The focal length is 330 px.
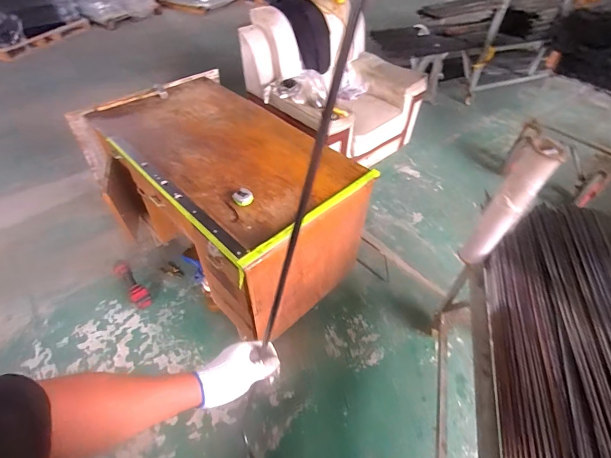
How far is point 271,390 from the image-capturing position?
147.3 centimetres

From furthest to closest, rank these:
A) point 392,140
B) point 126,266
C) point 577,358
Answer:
point 392,140 → point 126,266 → point 577,358

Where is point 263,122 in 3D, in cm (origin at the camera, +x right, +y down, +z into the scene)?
(-19.8, -49.9, 156.2)

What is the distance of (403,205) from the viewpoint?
7.827 feet

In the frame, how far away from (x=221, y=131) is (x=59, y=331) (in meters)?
1.252

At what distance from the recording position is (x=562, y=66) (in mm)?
1871

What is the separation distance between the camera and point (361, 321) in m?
1.734

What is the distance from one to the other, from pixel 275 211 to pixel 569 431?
3.371 ft

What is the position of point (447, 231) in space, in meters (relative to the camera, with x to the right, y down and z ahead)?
(0.939, 0.014, 2.211)

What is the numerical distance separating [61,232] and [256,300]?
1.753m

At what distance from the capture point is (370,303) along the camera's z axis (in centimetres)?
180.9

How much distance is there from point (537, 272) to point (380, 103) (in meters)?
1.833

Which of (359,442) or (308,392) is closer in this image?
(359,442)

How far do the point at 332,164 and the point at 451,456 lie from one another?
1.263 meters

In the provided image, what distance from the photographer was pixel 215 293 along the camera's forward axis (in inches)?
59.52

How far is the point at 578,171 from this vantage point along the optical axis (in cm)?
229.8

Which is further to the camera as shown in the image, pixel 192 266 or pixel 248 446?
pixel 192 266

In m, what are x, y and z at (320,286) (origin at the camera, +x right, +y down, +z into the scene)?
(0.069, 0.263, 1.520)

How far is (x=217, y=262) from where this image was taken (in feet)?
3.792

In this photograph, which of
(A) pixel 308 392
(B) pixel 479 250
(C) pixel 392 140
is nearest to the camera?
(B) pixel 479 250

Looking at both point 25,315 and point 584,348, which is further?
point 25,315

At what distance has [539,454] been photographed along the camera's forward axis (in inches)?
34.08

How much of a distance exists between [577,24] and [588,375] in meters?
1.626
